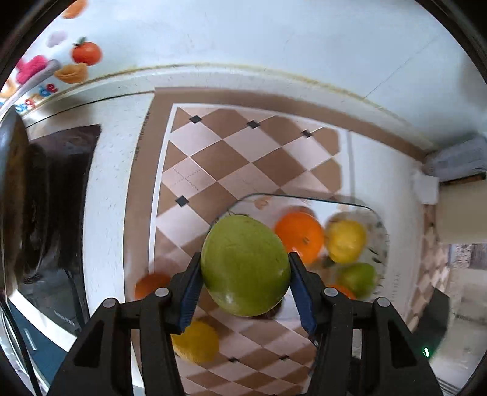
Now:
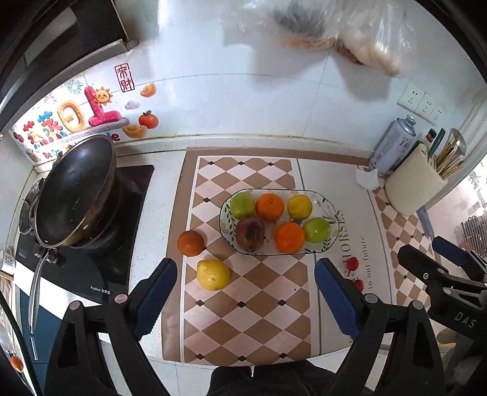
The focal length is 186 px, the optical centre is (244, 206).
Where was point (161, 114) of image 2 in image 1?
[104, 37]
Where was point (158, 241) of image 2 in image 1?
[112, 270]
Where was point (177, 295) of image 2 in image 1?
hidden
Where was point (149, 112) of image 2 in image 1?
[83, 40]
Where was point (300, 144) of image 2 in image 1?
[358, 109]
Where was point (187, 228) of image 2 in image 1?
[150, 257]
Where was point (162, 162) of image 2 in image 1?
[114, 116]
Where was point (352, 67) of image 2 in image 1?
out of view
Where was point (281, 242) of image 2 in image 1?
hidden
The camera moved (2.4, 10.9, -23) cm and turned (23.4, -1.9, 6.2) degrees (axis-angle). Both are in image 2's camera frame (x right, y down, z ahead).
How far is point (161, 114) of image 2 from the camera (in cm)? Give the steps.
In image 1: (104, 37)
Lens distortion: too large to triangulate
Depth ~ 41.6 cm
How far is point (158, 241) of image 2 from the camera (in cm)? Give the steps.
In image 1: (112, 270)
Lens distortion: too large to triangulate
Depth ~ 38.8 cm
